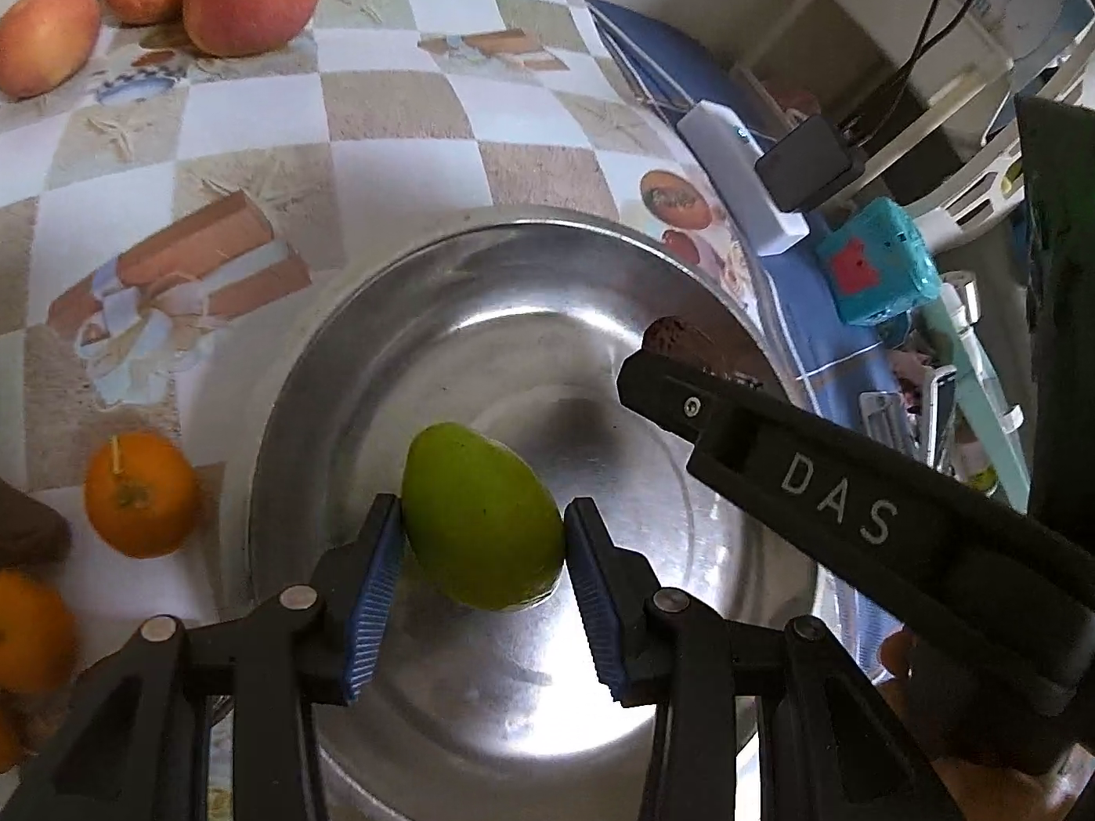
> Is the green mango too wide to grasp if the fingers open to 0.057 m?
No
> In camera terms, the target is the green mango at (482, 519): what left/right, up/down and forward/back move should the steel bowl at (345, 363) make to get there?
Right 0.041 m, down 0.036 m, back 0.038 m
